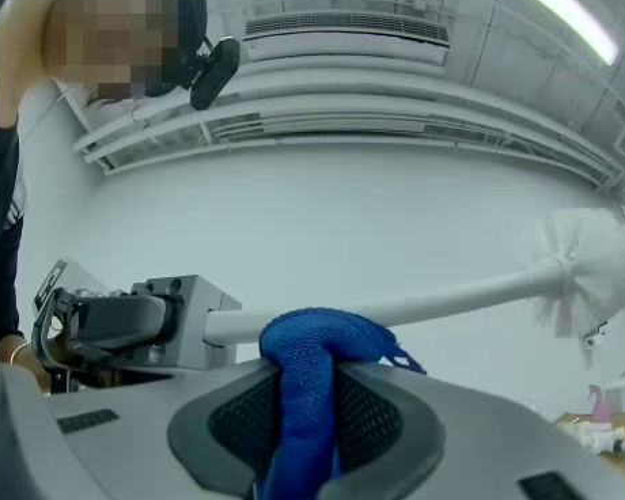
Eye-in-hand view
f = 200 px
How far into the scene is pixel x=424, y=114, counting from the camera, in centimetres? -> Roughly 125.2 centimetres from the viewpoint.
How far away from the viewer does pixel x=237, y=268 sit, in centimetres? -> Roughly 98.4 centimetres.
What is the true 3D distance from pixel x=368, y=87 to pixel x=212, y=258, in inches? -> Straight line: 56.8 inches.
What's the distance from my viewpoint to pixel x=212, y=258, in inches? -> Around 40.2 inches.
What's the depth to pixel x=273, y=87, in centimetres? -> Roughly 116.6 centimetres from the viewpoint.
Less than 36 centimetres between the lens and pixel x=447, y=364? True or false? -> false
